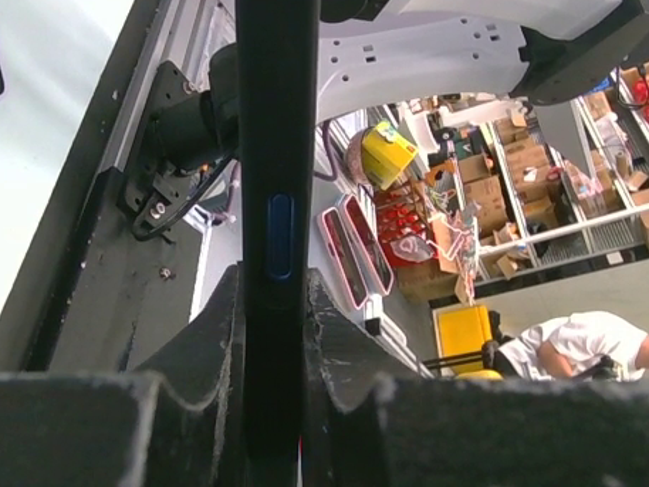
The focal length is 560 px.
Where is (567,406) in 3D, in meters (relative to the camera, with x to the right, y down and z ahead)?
(0.015, 0.010, 0.035)

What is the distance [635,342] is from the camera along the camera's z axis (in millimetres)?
2608

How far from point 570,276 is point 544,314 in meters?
0.370

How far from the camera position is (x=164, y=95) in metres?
0.531

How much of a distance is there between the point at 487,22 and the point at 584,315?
2437 millimetres

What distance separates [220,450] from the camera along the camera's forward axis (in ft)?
0.225

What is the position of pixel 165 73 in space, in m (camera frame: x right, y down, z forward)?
(-0.163, -0.174, 0.546)

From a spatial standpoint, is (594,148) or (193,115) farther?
(594,148)

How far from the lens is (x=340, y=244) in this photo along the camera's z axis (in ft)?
2.802

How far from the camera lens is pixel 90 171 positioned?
436 mm

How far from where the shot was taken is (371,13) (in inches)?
13.28

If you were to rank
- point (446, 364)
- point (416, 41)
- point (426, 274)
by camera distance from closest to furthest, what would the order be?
point (416, 41)
point (446, 364)
point (426, 274)

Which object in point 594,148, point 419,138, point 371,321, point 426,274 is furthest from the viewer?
point 594,148

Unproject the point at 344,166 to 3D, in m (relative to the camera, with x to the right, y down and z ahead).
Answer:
(0.035, -0.140, 1.008)

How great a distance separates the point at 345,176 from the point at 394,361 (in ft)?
3.040

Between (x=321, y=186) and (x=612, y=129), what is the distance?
4455 millimetres

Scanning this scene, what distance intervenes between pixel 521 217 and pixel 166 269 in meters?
4.412

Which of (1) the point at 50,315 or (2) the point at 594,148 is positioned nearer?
(1) the point at 50,315

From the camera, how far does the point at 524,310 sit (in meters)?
4.651

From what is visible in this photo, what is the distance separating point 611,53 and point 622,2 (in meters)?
0.045

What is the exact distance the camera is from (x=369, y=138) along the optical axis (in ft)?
3.296

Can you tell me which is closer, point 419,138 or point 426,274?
point 419,138

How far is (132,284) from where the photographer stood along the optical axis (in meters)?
0.431
